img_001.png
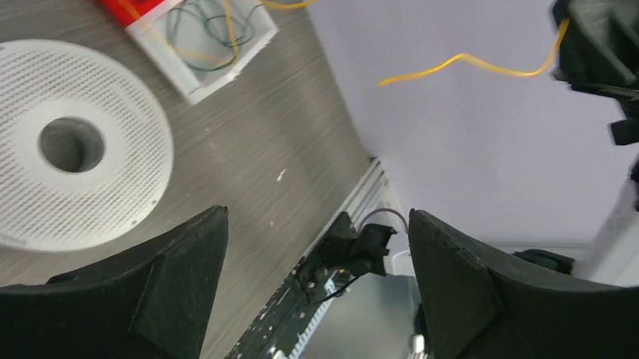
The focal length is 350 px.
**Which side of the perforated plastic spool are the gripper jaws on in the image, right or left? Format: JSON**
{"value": "right"}

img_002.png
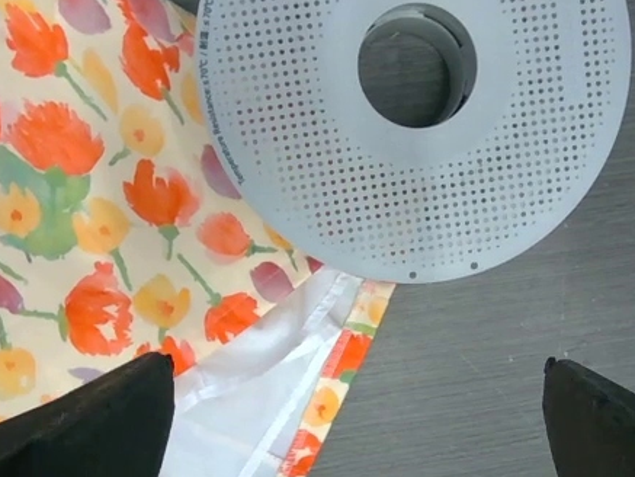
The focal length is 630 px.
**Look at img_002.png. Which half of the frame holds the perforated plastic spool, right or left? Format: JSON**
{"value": "right"}

